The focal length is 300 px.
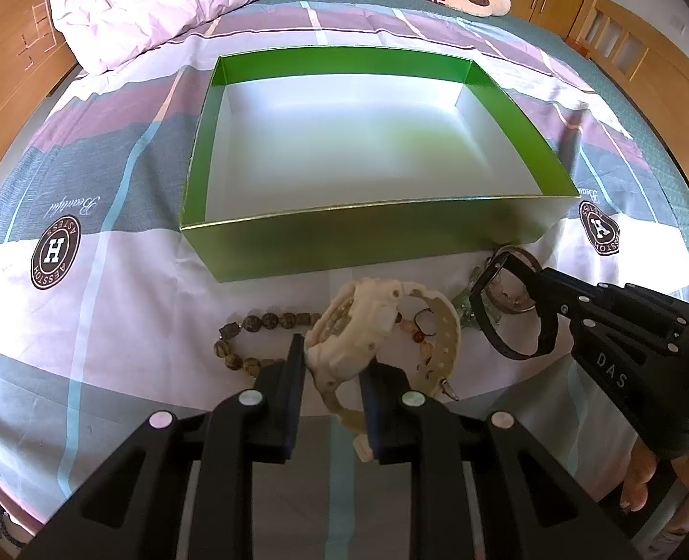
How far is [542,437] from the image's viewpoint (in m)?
0.170

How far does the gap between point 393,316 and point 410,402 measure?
31mm

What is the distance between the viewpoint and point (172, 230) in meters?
0.207

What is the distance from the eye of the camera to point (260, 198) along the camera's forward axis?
0.225m

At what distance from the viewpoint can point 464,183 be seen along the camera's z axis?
0.837 feet

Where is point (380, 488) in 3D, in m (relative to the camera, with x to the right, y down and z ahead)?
(0.025, 0.134, 0.155)

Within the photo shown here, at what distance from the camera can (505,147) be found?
0.247 metres

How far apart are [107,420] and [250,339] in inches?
5.24

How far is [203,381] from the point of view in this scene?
17.0cm

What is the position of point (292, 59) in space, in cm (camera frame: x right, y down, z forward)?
(-4.8, -21.2, 22.5)

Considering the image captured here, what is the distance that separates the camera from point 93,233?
198 millimetres

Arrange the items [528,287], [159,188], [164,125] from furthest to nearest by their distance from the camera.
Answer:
[164,125]
[159,188]
[528,287]

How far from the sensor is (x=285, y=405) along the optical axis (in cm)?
7.8

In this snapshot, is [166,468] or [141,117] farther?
[141,117]

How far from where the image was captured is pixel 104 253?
7.58 inches

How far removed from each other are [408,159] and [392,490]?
271mm

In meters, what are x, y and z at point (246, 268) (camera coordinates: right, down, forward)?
(-0.063, -0.007, 0.182)

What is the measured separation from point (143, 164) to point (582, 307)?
1.212 feet

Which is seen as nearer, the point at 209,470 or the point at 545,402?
the point at 209,470

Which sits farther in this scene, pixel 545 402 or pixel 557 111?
pixel 557 111

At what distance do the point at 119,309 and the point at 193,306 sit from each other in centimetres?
6.7

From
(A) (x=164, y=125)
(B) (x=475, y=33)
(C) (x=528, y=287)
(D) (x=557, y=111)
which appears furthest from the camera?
(B) (x=475, y=33)

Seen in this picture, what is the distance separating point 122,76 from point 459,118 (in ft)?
1.743
